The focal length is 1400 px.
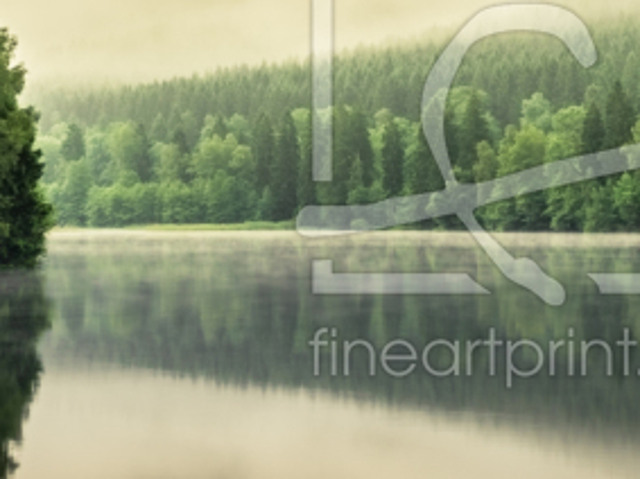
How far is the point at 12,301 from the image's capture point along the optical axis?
183 ft

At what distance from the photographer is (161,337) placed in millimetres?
40516

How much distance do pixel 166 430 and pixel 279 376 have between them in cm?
682

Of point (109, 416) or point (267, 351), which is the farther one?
point (267, 351)

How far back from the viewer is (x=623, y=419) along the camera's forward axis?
24.2m

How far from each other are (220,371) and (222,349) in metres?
4.55

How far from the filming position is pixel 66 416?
26388 millimetres

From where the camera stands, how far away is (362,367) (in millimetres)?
32562

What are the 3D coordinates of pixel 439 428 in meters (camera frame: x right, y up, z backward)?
(2.07, -3.23, -24.21)

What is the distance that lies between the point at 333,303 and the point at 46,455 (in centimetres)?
2911

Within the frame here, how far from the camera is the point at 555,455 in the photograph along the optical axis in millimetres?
21506

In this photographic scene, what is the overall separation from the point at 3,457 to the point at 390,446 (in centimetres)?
587

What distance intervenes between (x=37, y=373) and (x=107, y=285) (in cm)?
3383

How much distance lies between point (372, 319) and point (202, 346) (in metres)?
8.12

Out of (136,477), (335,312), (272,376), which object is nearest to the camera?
(136,477)

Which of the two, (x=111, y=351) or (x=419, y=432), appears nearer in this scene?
(x=419, y=432)

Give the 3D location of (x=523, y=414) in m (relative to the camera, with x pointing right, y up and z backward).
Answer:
(3.65, -3.15, -25.11)

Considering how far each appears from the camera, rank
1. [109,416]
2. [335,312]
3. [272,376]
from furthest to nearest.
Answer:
[335,312] > [272,376] > [109,416]

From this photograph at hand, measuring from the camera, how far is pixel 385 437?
2360 cm

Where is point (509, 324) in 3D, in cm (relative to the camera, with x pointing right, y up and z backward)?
(569, -256, -4189)

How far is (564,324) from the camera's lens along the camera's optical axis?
4133 centimetres

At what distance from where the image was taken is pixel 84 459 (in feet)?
73.4

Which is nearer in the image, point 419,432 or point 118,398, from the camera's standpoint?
point 419,432
